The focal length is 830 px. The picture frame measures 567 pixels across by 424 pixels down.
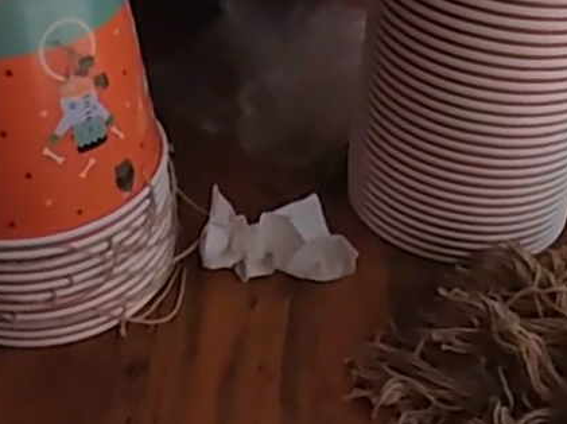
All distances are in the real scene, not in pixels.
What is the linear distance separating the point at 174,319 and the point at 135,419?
0.079 meters

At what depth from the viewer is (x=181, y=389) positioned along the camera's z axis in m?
0.483

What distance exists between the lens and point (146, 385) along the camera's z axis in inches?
18.96

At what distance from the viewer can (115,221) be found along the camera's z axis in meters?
0.469

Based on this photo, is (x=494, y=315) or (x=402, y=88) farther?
(x=402, y=88)

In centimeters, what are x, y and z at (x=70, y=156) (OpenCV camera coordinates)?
(-11.1, -2.9, 43.2)

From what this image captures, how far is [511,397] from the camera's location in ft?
1.462

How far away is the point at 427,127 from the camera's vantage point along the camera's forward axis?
534mm

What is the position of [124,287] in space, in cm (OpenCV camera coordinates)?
(-9.8, 4.6, 50.7)

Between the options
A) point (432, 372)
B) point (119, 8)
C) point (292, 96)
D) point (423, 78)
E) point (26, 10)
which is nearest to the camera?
point (26, 10)

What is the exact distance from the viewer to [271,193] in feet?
2.105

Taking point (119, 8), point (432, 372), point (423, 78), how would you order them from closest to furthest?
1. point (119, 8)
2. point (432, 372)
3. point (423, 78)

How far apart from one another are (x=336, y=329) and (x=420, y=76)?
0.550 ft

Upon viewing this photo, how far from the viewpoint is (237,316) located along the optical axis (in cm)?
52.7

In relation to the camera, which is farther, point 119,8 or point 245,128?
point 245,128

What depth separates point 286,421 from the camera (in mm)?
467

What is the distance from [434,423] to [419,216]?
0.155 m

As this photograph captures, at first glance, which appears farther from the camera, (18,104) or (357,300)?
(357,300)

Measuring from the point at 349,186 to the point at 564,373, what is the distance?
0.757 ft

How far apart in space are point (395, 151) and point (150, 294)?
18.9 cm

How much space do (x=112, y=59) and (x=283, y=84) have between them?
0.662 feet

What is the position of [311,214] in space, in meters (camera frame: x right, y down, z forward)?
(0.020, 0.002, 0.574)

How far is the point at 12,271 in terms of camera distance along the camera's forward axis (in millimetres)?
458
